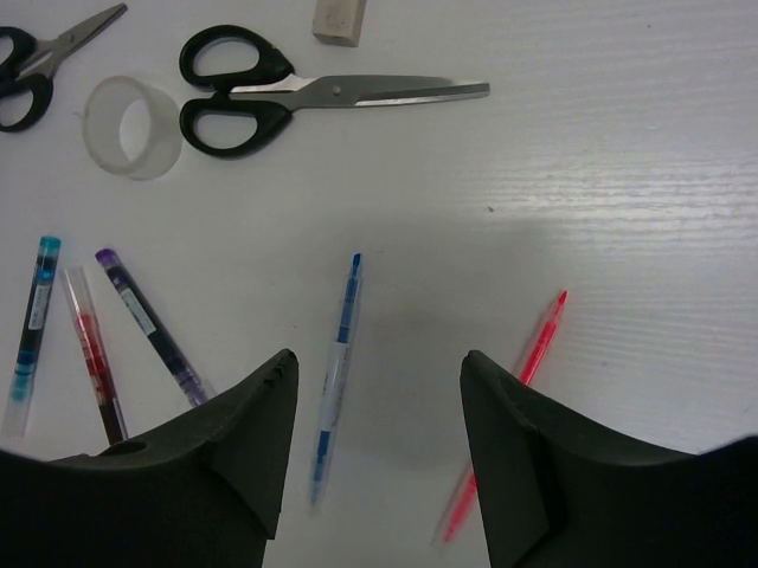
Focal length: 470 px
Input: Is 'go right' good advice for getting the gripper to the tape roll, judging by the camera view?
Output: no
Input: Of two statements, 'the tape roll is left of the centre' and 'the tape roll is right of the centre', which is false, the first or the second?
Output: the second
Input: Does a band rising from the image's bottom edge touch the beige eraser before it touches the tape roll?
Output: no
